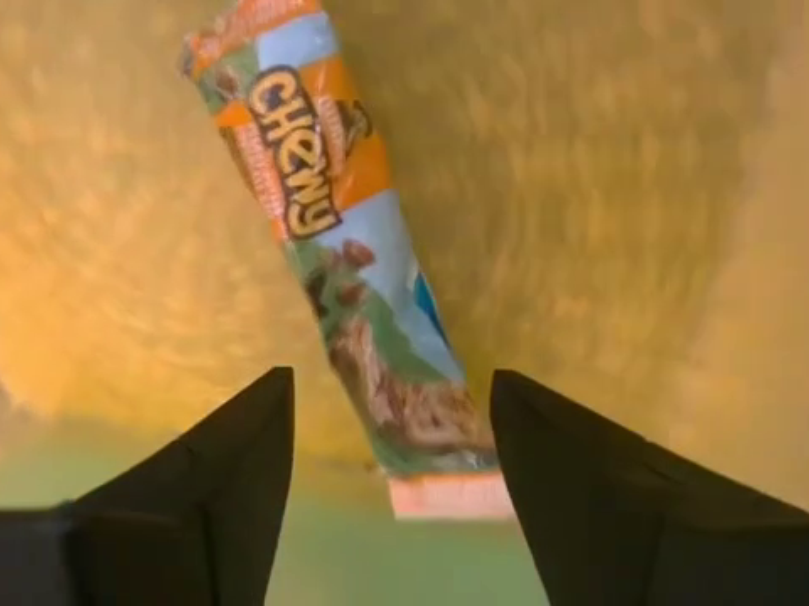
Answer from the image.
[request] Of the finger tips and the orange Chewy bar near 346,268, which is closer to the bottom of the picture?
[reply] The finger tips.
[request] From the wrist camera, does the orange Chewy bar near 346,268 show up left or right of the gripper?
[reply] Left.
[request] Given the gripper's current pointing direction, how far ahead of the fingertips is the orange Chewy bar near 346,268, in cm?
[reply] 1.9 centimeters.
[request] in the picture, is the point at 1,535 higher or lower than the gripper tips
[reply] Lower.
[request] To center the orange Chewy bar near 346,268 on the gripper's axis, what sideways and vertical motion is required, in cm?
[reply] 1.0 centimeters left, 2.0 centimeters up.
